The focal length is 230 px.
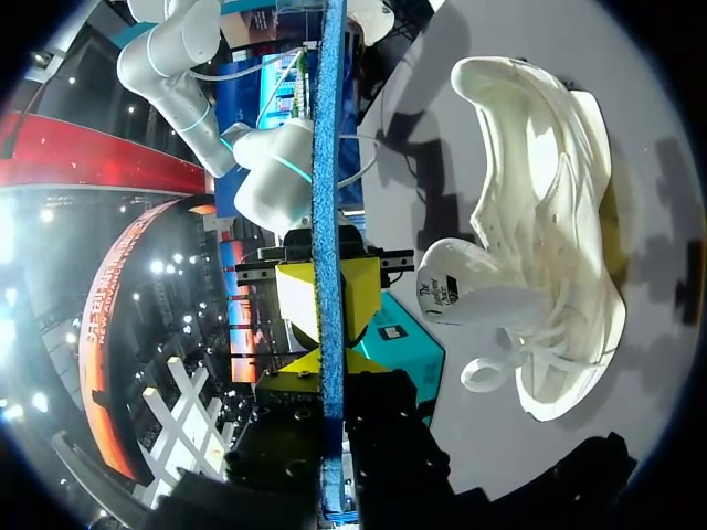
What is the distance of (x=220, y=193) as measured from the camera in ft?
6.522

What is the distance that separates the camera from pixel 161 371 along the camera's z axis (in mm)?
3599

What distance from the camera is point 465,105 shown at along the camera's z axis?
0.238 meters

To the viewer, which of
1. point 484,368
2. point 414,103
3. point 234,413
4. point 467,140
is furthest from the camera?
point 234,413

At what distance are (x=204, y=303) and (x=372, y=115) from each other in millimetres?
7117

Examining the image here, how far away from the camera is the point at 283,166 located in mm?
291

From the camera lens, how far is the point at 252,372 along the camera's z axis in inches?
248.35

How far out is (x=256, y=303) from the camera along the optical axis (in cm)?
635.9

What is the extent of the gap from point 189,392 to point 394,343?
553.6 centimetres

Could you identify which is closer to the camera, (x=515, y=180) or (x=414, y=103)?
(x=515, y=180)

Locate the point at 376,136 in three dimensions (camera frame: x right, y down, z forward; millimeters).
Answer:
(95, -399, 648)

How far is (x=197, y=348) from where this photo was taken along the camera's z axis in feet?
17.018

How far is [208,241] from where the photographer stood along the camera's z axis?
235.94 inches

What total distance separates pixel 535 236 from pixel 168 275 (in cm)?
616.4

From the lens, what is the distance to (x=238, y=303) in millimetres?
6271

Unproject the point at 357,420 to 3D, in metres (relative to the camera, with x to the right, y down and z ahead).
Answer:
(0.004, 0.050, 0.064)

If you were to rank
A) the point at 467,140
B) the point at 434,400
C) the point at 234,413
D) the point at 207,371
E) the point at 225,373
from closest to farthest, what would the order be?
the point at 467,140
the point at 434,400
the point at 207,371
the point at 234,413
the point at 225,373

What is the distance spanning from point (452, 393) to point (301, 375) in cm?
39.5

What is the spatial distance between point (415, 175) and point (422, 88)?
0.183m

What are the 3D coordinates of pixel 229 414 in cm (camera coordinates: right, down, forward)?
(-346.5, 447.4, 527.0)

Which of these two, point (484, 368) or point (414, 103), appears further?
point (414, 103)

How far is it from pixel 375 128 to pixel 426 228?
423 mm

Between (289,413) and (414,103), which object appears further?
(414,103)
